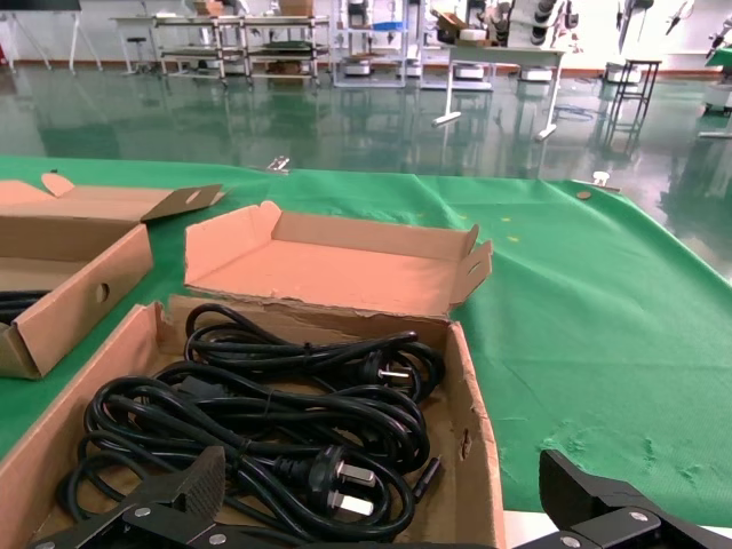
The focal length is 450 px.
Operator: Would you say point <292, 71> lies more than 7900 millimetres from where the camera is?
A. Yes
B. No
Robot: B. No
Operator: Estimate the real-world distance between point <383, 501> and point <166, 153>.
A. 5002 millimetres
B. 3258 millimetres
C. 7678 millimetres
Robot: B. 3258 millimetres
Operator: Hey, which is nearer the camera, point <327, 478> or point <463, 195>?
A. point <463, 195>
B. point <327, 478>
Robot: B. point <327, 478>
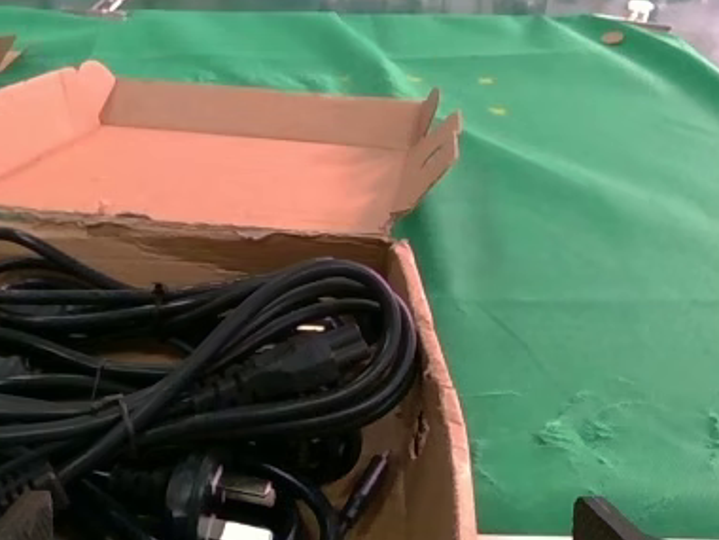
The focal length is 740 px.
Operator: Would you say point <2, 40> lies more than 900 millimetres from where the camera is?
A. No
B. Yes
Robot: A. No
Operator: Estimate the real-world distance between point <93, 14> and point <207, 146>.
A. 308 millimetres
B. 145 millimetres
Robot: A. 308 millimetres
Operator: Hey, which is nearer the camera, point <538, 321> or point <93, 14>?
A. point <538, 321>
B. point <93, 14>
Robot: A. point <538, 321>
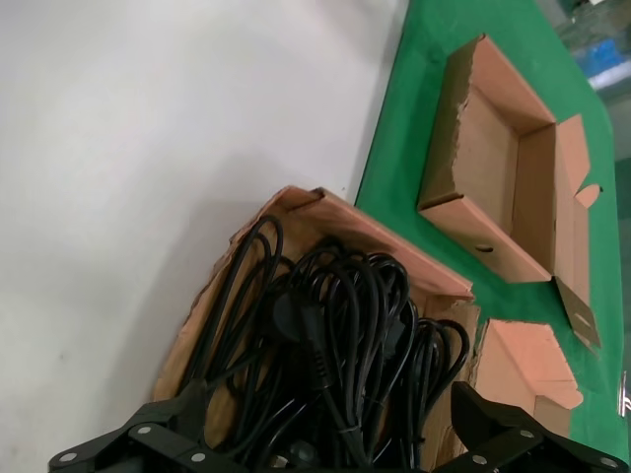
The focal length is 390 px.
Operator: Would you say point <357, 245> lies more than 600 millimetres from where the camera is?
A. Yes
B. No
Robot: B. No
Operator: Estimate the real-world distance between point <357, 245> and point <335, 294>.
A. 7 millimetres
B. 28 millimetres
C. 14 millimetres
D. 55 millimetres
Robot: D. 55 millimetres
Operator: Hey, which is nearer the camera, point <228, 211> or point <449, 126>?
A. point <449, 126>
B. point <228, 211>
Robot: B. point <228, 211>
